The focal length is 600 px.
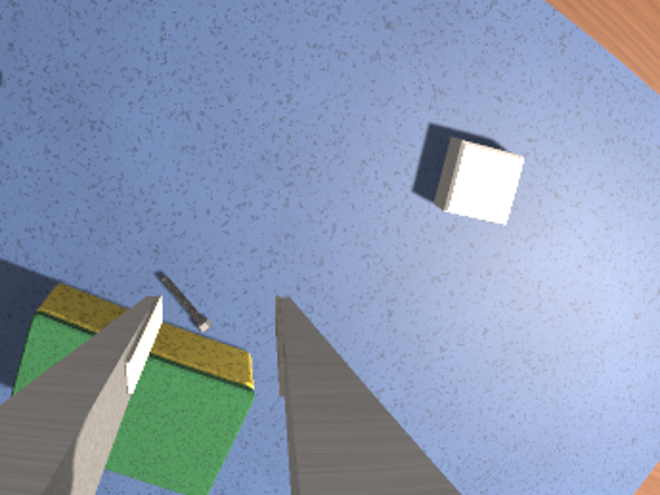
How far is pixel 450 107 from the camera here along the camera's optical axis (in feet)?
0.857

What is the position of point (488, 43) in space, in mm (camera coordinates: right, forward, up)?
(74, 256, 91)

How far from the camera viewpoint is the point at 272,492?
30.5cm

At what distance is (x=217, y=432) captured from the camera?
0.799 feet

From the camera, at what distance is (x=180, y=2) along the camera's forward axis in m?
0.229

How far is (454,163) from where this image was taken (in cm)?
25.5

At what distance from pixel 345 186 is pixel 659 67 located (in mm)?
180

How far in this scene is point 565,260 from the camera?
0.965ft

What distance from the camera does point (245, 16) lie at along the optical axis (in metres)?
0.235

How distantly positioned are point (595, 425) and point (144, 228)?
28.1cm

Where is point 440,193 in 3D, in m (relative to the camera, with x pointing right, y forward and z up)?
(0.050, 0.264, 0.023)

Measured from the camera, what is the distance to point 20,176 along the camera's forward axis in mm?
237
